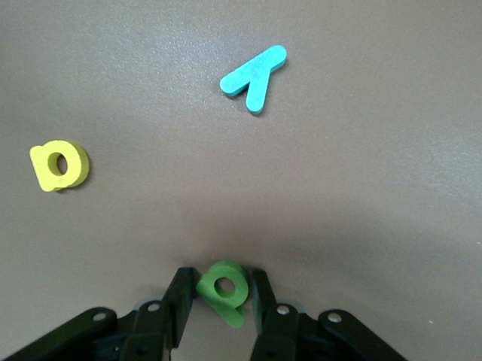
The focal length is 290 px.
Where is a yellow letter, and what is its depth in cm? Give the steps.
Location: (44, 156)
Edges: (35, 171), (86, 156)
Apparent size = √((86 - 35)² + (171 - 156)²) = 53 px
True size ≈ 2.7 cm
Depth = focal length × true size / apparent size = 290 × 2.7 / 53 = 14.8 cm
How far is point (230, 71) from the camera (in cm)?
14.7
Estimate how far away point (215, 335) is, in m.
0.161
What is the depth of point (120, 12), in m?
0.147
